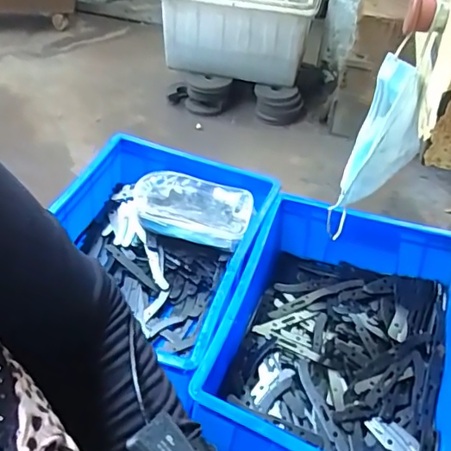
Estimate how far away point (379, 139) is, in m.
0.51
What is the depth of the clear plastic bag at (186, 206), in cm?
84.5
